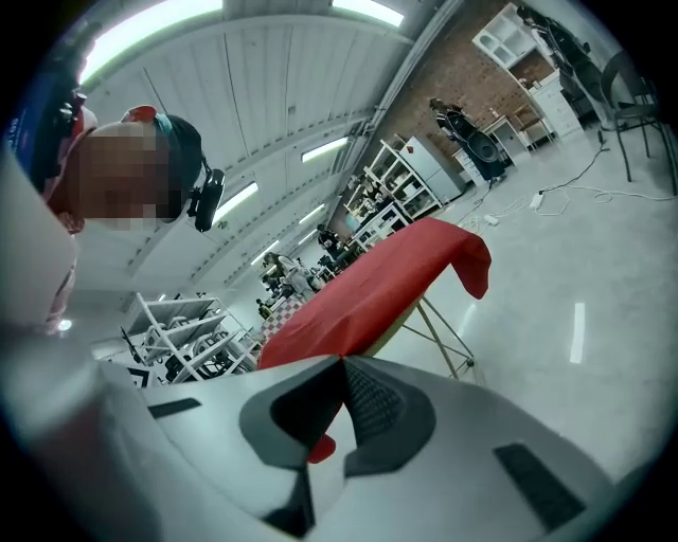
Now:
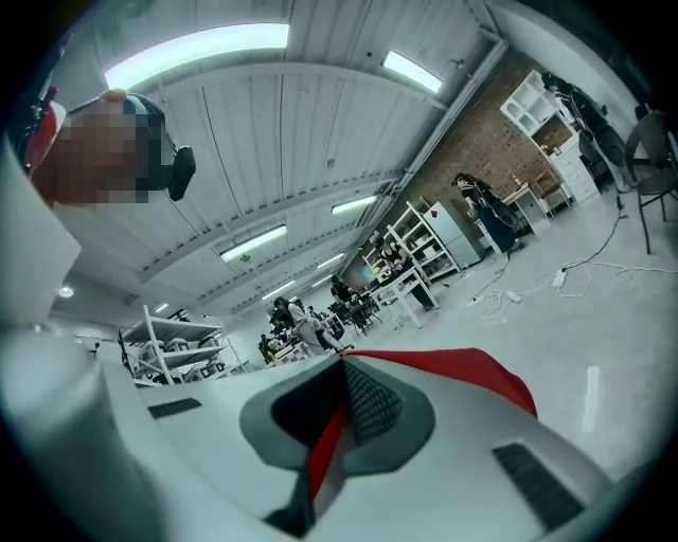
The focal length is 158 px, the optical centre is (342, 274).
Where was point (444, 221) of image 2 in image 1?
[421, 157]
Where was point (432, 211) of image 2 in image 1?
[408, 146]
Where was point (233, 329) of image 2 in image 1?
[230, 302]
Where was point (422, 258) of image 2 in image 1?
[403, 198]
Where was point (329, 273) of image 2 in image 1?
[314, 228]
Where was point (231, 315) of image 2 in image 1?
[224, 289]
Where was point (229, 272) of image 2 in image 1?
[211, 244]
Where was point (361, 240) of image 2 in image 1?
[340, 188]
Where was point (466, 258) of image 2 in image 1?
[447, 193]
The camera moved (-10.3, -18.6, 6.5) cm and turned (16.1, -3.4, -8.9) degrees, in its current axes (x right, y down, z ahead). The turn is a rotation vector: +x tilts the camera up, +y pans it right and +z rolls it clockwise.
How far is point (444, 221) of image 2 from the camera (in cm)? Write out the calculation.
Same point in image 1: (421, 157)
Lens distortion: too large to triangulate
Depth ≈ 293.2 cm
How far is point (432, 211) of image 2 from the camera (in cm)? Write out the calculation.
Same point in image 1: (408, 146)
Lens distortion: too large to triangulate
Depth ≈ 304.5 cm
